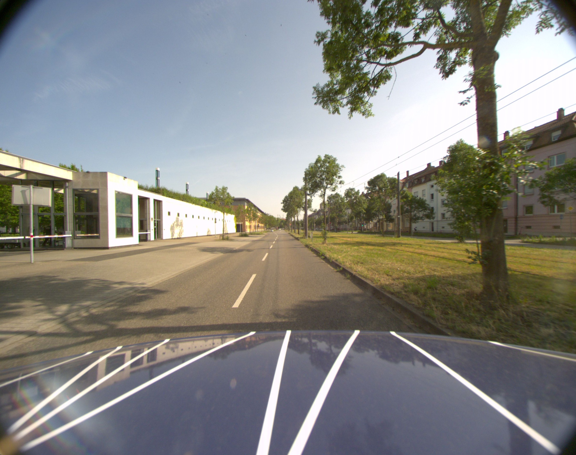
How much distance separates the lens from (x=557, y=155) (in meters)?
26.0

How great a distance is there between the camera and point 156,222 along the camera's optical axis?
24263 millimetres

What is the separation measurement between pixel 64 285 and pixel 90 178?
12016mm

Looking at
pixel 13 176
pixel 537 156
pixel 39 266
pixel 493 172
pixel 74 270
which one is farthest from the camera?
pixel 537 156

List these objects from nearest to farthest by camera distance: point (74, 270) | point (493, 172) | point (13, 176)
point (493, 172) < point (74, 270) < point (13, 176)

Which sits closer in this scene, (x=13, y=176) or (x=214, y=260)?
(x=214, y=260)

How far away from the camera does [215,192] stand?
28.4 metres

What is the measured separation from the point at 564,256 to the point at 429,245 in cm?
623

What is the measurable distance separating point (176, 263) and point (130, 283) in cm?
371

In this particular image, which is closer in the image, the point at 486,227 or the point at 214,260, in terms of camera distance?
the point at 486,227

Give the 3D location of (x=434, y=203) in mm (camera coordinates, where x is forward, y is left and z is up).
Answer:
(46612, -33524, 6143)

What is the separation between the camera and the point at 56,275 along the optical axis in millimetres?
7436

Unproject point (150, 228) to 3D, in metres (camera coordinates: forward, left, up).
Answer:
(22.80, 15.60, 0.10)

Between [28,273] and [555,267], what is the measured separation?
18.9 metres

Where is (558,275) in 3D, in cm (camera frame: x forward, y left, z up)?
(578, -771, -130)

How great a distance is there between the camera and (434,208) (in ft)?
135

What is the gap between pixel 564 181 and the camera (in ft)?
61.5

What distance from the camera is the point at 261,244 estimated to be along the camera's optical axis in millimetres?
21369

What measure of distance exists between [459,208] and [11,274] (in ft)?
45.1

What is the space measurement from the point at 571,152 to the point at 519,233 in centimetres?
1127

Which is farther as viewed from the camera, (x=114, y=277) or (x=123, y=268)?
(x=123, y=268)

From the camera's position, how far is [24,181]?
45.8 ft

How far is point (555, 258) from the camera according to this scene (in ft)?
29.0
